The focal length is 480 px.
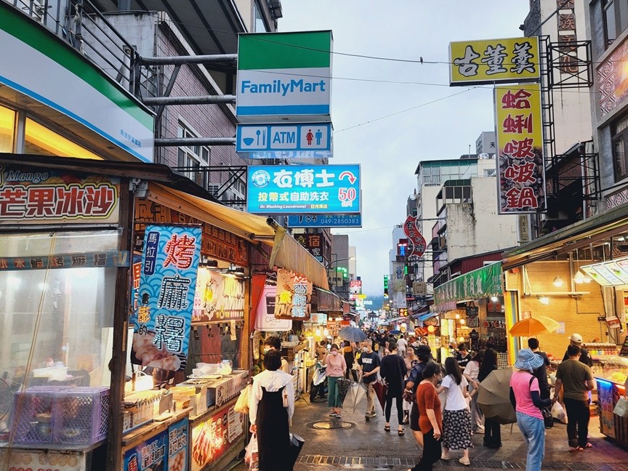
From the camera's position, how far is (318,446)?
9.14 metres

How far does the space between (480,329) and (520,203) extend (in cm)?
871

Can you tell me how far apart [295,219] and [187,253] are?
26.1 ft

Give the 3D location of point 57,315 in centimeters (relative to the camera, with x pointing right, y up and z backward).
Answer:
(-279, -88, -531)

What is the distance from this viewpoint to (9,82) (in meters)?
7.14

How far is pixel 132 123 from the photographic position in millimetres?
10511

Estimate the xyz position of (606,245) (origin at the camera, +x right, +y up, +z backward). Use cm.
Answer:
(800, -27, -1295)

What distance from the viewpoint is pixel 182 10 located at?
16.9 metres

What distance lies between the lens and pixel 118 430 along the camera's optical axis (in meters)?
4.97

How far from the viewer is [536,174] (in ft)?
46.2

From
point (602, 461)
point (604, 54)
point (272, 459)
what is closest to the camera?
point (272, 459)

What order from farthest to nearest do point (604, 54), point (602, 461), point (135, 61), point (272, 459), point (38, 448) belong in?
point (604, 54) → point (135, 61) → point (602, 461) → point (272, 459) → point (38, 448)

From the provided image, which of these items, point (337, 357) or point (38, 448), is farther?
point (337, 357)

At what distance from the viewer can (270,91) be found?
10122 mm

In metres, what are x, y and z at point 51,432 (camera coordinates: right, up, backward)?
(-2.63, -1.99, -4.87)

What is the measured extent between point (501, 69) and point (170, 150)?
393 inches

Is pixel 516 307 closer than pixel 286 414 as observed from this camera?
No

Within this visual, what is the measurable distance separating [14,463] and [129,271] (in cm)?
217

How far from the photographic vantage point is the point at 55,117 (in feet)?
27.5

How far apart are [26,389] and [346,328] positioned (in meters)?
11.3

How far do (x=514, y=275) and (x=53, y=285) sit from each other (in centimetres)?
1191

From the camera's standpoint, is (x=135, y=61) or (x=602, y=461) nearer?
(x=602, y=461)

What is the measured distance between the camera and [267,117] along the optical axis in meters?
10.1
